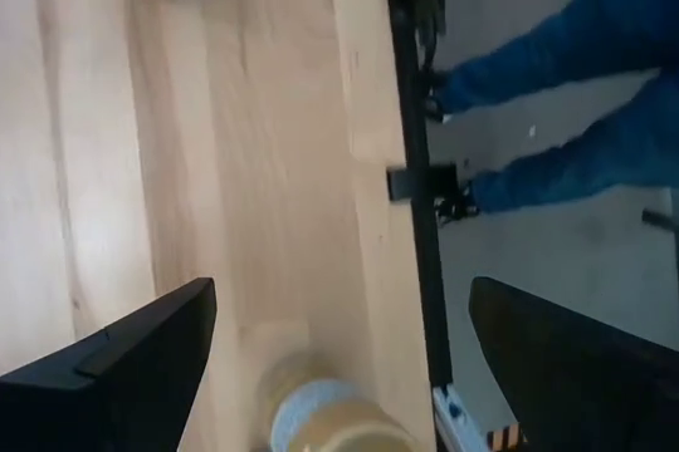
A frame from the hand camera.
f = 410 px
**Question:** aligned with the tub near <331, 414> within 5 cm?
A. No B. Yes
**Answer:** A

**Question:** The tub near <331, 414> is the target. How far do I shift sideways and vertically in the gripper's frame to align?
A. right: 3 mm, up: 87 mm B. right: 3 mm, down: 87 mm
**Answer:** B

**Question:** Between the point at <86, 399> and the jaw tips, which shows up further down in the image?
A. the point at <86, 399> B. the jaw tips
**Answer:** A

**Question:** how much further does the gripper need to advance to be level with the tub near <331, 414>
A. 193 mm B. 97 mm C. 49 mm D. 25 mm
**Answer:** C

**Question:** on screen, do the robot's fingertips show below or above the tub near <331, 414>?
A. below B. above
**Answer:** B

